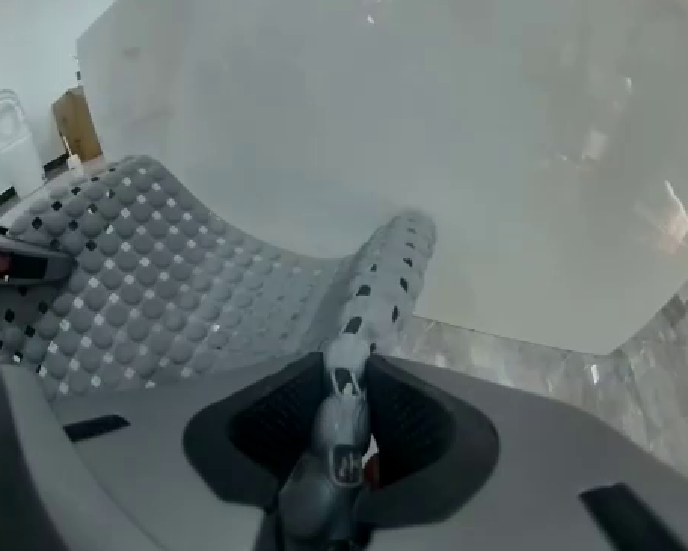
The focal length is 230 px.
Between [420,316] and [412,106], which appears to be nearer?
[412,106]

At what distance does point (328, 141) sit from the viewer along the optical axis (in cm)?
26.1

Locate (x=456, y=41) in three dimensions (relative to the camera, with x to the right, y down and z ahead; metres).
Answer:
(0.114, -0.232, 0.142)

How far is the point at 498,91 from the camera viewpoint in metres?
0.160

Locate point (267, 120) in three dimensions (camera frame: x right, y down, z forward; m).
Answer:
(-0.110, -0.215, 0.265)

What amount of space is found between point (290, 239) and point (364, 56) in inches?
11.69

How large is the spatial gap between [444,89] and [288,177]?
23.8 centimetres

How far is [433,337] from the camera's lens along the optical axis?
373mm

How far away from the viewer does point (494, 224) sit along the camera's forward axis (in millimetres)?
256

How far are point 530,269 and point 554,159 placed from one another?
0.158 meters

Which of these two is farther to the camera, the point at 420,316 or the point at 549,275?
the point at 420,316

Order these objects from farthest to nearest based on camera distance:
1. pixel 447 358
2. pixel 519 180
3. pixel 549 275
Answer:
pixel 447 358
pixel 549 275
pixel 519 180

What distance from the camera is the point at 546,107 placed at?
0.149 m

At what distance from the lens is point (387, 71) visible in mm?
186

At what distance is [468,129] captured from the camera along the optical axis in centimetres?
19.8

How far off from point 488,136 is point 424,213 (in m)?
0.122

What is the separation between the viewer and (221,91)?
0.831 feet

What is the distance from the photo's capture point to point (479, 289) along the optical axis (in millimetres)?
324

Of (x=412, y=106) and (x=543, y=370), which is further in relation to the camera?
(x=543, y=370)

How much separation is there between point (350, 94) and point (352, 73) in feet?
0.082

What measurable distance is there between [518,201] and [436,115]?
0.145 m

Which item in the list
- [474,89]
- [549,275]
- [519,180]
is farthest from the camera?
[549,275]

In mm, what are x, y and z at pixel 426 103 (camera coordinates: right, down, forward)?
(90, -186, 196)
